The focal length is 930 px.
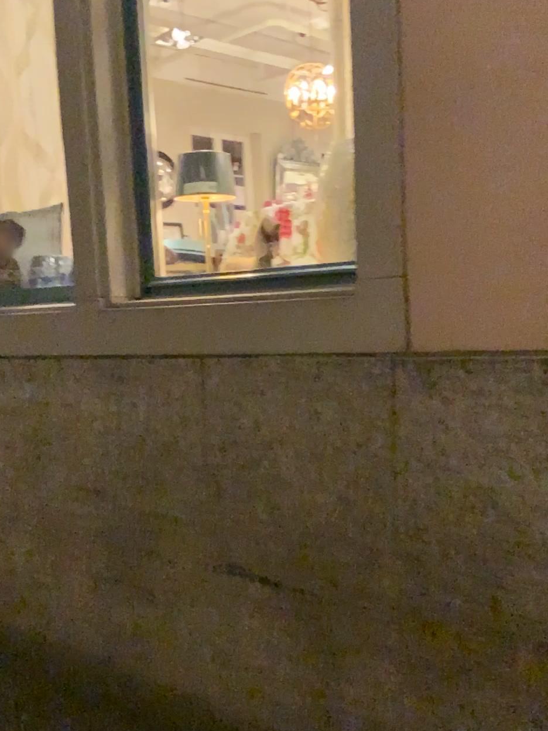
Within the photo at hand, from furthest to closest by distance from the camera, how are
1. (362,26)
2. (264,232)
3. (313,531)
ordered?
(264,232), (313,531), (362,26)

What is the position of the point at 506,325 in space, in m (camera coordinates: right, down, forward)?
(0.49, -0.09, 1.98)

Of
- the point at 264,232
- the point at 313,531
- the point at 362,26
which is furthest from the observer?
the point at 264,232

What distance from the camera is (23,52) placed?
144 inches

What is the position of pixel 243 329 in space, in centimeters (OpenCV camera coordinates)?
(-8, -9, 245)

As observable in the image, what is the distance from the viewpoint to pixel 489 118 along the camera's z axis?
6.48 ft

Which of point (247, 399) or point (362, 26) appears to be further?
point (247, 399)

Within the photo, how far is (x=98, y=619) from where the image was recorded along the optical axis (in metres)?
2.89

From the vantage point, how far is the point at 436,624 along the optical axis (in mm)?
2086

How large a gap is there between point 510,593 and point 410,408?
465 millimetres

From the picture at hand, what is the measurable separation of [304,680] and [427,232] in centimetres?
117

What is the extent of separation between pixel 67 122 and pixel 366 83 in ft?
3.71

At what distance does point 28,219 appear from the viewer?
3.58 meters

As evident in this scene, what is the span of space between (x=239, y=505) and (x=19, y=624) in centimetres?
116

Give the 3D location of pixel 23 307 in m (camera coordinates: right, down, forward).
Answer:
(-0.84, -0.19, 3.20)

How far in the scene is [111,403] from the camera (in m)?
2.80

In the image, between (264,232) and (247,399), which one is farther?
(264,232)

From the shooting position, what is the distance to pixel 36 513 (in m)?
3.07

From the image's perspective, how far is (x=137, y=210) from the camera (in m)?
2.87

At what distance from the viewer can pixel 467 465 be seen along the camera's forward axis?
202cm

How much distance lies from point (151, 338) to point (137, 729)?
1.13 metres

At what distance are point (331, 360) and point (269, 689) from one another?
91 centimetres
